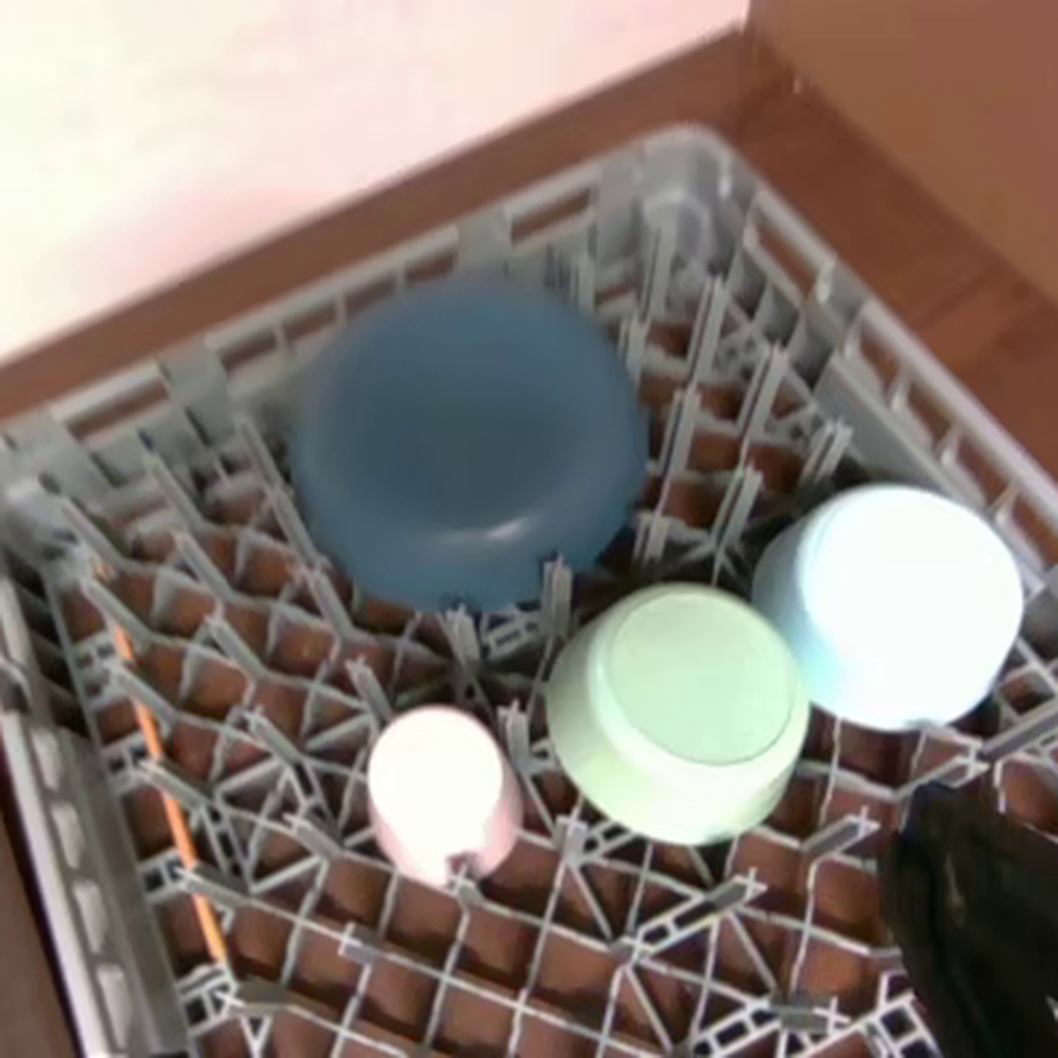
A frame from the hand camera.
The blue bowl seen at (468, 445), the pink cup: which is bigger in real life?

the blue bowl

Left or right: which way does the pink cup travel to reach the grey rack seen at (633, 944) in this shot?

right

What horizontal direction, left or right, takes the grey rack seen at (633, 944) to the blue bowl seen at (468, 445) in this picture?

left

in the photo, does the blue bowl seen at (468, 445) have to go down or up to get to the pink cup?

down

To bring the blue bowl seen at (468, 445) over to the grey rack seen at (633, 944), does the robot need to move it down or up in the image?

down

